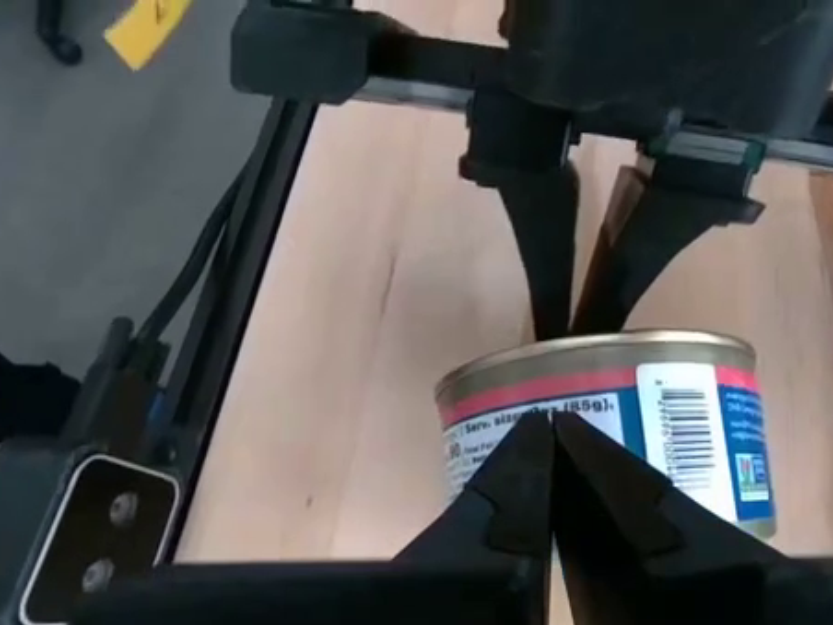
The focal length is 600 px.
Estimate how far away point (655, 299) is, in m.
0.223
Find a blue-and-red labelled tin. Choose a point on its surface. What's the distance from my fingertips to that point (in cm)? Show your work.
Where the fingertips would meet: at (557, 437), depth: about 10.9 cm
Blue-and-red labelled tin: at (662, 386), depth: about 12.3 cm
Ahead = object depth - fingertip depth = 12.3 - 10.9 = 1.4 cm
Right of the fingertips: about 2.3 cm
Down from the fingertips: about -0.8 cm
Distance = sqrt(ahead^2 + right^2 + down^2) = sqrt(1.4^2 + 2.3^2 + (-0.8)^2) = 2.8 cm
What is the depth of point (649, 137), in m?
0.146
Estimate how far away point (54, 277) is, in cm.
120.5
